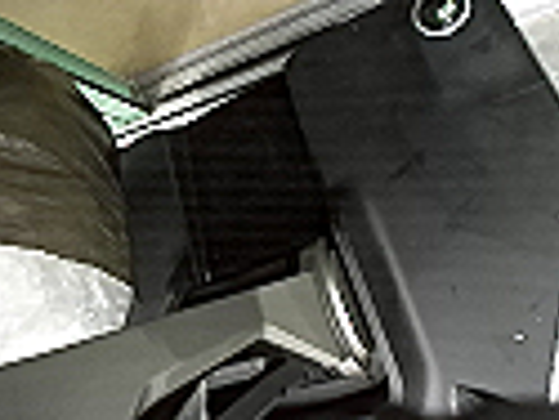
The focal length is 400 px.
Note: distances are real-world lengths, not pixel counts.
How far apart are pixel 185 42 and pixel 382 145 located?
0.53 meters

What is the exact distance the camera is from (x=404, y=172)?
0.41 metres

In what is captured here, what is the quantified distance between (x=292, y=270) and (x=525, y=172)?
22.8cm

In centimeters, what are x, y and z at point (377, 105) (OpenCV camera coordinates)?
(10.5, -11.2, 43.0)

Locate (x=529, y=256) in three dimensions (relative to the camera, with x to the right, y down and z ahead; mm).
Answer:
(218, 41, 353)

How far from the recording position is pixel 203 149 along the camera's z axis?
54.0 cm

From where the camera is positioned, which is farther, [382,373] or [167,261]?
[167,261]

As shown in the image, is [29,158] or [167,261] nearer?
[29,158]

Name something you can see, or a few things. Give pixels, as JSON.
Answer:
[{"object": "ridged sill strip", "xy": [239, 69]}]

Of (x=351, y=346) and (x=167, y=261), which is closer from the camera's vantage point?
(x=351, y=346)

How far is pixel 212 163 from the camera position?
0.53m

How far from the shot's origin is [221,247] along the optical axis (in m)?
0.50

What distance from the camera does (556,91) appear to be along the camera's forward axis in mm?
360

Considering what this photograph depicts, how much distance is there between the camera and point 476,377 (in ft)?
1.15

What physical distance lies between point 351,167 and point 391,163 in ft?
0.14

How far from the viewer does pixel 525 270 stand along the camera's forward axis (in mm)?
353

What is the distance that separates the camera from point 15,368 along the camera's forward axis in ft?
0.39

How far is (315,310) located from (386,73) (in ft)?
0.88
